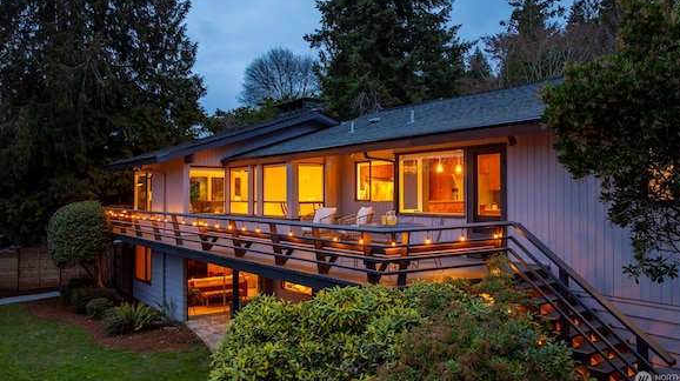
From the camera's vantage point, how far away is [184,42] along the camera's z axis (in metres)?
21.5

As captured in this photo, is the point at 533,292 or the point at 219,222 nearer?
the point at 533,292

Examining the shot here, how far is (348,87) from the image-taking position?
24578 millimetres

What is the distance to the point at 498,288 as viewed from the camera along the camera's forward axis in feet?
13.3

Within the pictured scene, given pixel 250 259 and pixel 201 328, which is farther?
pixel 201 328

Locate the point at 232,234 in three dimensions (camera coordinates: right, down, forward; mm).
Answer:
(-2256, 925, 9938)

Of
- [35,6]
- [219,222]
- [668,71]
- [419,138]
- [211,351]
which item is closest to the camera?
[668,71]

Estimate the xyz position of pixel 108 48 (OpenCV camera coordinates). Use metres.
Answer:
(-9.62, -5.90, 19.66)

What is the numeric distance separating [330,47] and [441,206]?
762 inches

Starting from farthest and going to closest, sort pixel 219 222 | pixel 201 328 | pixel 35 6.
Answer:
pixel 35 6
pixel 219 222
pixel 201 328

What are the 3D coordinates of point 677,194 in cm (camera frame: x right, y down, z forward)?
(262, 3, 369)

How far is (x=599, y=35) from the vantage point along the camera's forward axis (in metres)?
20.2

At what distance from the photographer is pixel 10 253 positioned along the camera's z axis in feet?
56.3

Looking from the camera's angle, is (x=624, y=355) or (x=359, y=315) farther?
(x=624, y=355)

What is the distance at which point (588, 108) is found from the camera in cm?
387

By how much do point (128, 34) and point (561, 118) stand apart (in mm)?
19964

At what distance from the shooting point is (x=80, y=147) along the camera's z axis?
1716 centimetres

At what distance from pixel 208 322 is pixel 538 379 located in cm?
1175

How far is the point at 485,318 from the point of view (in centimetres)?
321

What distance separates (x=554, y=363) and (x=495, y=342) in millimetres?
450

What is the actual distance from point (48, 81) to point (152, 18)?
208 inches

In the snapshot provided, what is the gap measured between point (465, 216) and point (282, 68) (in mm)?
31097

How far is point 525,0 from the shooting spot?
1073 inches
